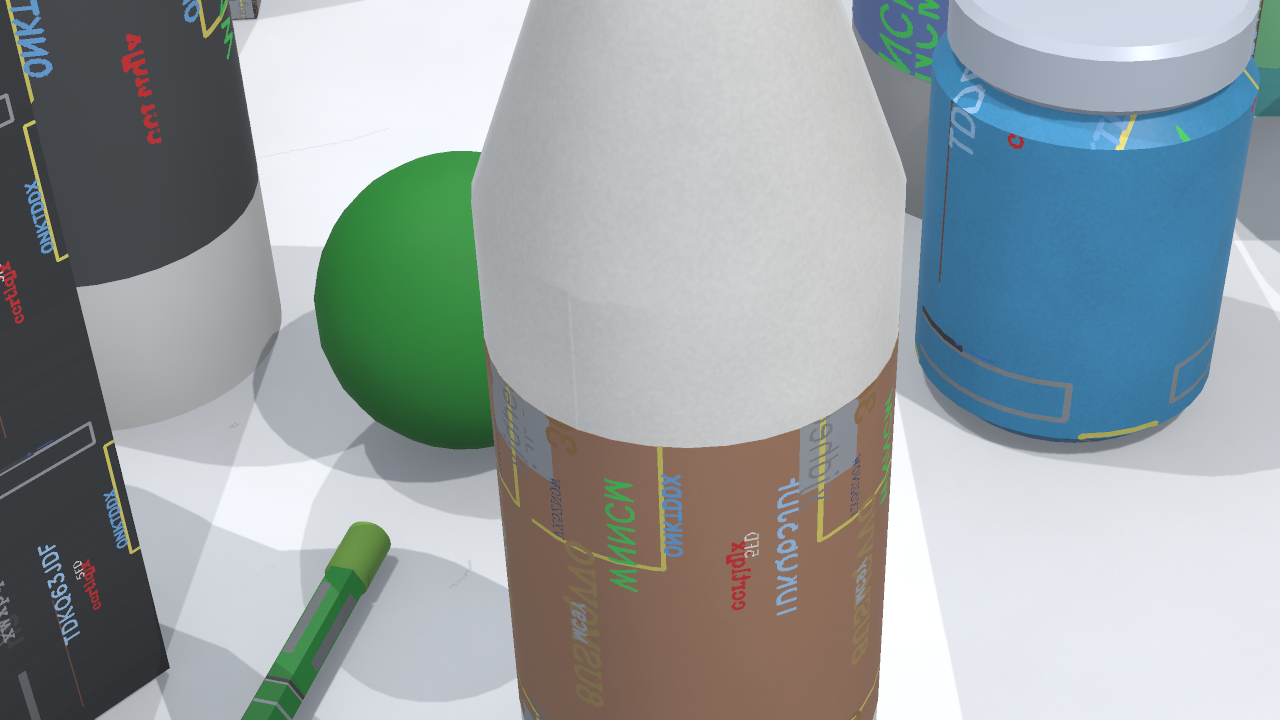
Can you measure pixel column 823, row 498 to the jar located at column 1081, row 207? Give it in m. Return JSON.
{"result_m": 0.143}
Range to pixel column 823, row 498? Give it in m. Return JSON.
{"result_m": 0.283}
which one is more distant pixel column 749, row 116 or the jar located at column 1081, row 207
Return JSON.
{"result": "jar located at column 1081, row 207"}
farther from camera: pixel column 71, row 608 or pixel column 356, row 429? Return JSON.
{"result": "pixel column 356, row 429"}
